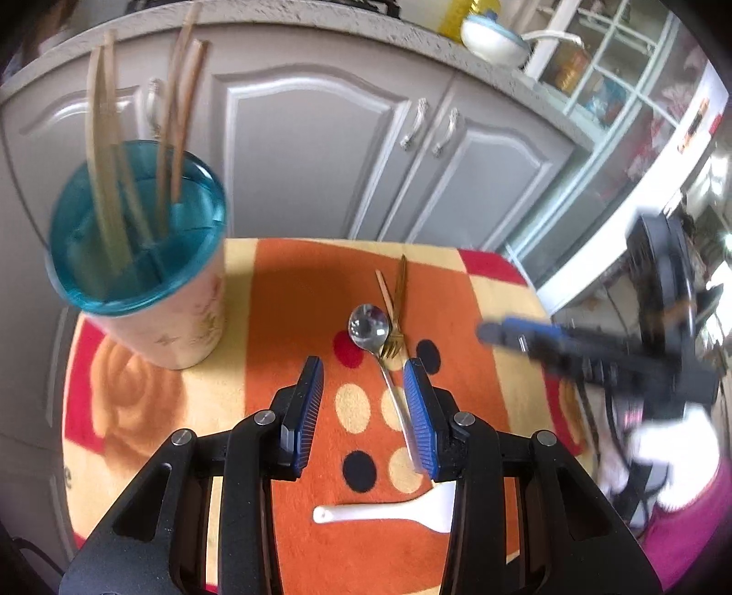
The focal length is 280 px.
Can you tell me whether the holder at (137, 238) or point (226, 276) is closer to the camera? the holder at (137, 238)
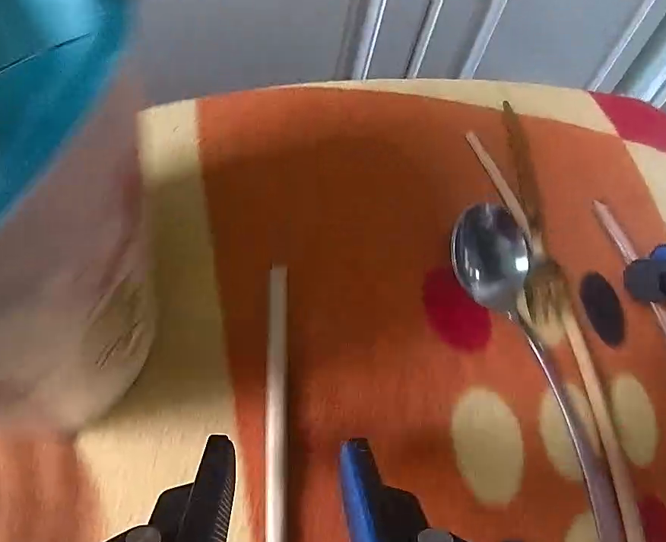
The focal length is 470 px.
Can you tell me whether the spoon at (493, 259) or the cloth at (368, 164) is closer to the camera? the spoon
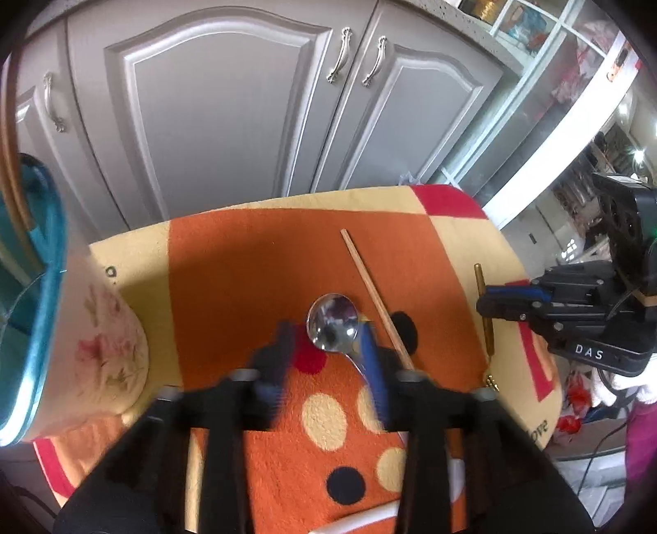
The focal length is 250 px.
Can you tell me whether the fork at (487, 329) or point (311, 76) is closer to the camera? the fork at (487, 329)
